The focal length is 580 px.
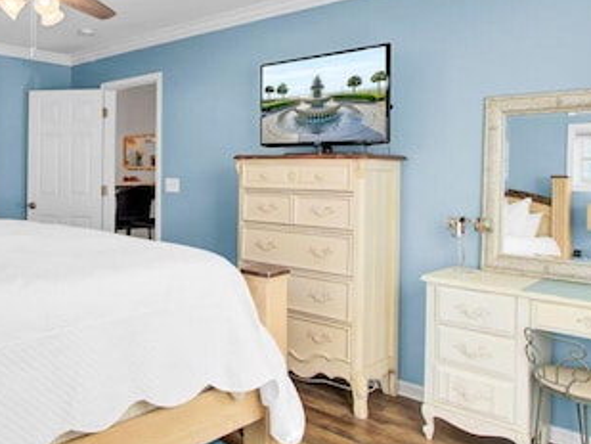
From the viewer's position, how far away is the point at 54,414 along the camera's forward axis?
1.55 m

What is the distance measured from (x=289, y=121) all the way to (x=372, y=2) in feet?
2.75

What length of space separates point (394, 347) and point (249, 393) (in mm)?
1384

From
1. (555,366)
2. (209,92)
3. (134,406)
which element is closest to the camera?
(134,406)

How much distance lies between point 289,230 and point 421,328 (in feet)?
2.95

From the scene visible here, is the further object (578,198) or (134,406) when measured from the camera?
(578,198)

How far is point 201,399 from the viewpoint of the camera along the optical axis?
207 centimetres

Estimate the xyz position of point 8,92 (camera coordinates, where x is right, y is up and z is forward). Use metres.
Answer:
(-2.58, 1.16, 4.79)

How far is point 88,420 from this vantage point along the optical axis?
1645 millimetres

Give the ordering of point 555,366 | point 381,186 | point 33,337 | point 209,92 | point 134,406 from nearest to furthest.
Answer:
point 33,337 < point 134,406 < point 555,366 < point 381,186 < point 209,92

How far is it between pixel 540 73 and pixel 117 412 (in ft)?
8.15

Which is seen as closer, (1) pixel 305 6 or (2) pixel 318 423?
(2) pixel 318 423

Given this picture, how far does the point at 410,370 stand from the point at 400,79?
5.35 feet

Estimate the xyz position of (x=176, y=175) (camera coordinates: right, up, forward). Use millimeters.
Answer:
(-971, 380, 4579)

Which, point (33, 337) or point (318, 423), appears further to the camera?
point (318, 423)

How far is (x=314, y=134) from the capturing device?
3486 millimetres

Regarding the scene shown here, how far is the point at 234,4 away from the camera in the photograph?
3862 millimetres

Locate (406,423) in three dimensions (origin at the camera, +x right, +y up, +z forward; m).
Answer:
(0.51, -0.98, 3.09)

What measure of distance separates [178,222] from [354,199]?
1.96 meters

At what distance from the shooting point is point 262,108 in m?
3.71

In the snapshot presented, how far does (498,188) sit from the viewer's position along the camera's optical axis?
3141mm

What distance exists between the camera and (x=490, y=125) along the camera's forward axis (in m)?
3.13

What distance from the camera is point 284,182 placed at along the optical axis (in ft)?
10.9
